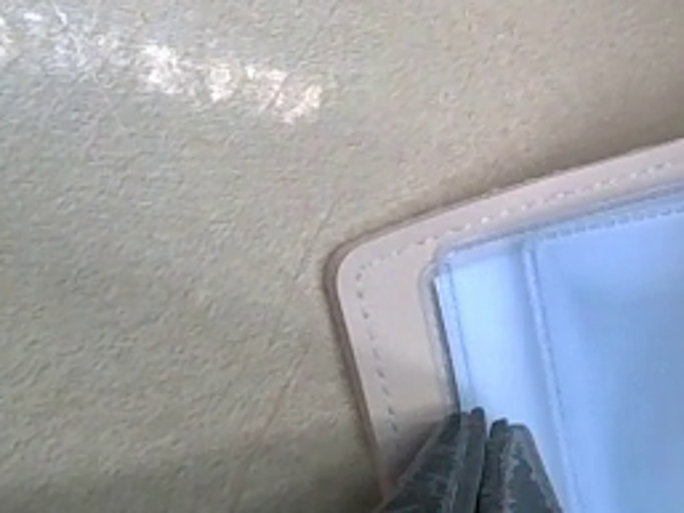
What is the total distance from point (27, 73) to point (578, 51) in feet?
0.266

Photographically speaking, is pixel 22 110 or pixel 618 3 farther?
pixel 618 3

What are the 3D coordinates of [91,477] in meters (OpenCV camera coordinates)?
(-0.028, 0.025, 0.124)

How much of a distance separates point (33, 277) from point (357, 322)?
0.041m

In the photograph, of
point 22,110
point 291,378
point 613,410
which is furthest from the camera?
point 613,410

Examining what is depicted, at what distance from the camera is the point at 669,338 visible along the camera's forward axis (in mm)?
161

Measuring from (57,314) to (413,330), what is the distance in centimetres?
4.6

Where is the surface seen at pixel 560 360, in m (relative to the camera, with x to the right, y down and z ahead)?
(0.033, 0.016, 0.154)

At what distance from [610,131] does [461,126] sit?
3.1cm

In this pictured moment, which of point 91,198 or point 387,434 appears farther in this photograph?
point 387,434

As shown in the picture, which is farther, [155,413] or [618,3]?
[618,3]

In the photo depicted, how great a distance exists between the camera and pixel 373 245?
0.140 m

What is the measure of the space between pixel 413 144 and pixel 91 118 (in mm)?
43

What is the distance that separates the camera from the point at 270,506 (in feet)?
0.451

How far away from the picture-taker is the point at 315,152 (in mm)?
135

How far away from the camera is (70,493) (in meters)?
0.123

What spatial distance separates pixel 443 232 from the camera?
0.144m

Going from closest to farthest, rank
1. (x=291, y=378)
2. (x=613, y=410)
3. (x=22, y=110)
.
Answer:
1. (x=22, y=110)
2. (x=291, y=378)
3. (x=613, y=410)

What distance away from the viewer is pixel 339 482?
0.143 m

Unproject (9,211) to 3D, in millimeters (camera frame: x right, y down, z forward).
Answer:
(-34, -5, 117)

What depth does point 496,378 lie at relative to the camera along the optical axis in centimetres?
14.9

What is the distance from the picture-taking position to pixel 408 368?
14.3 centimetres
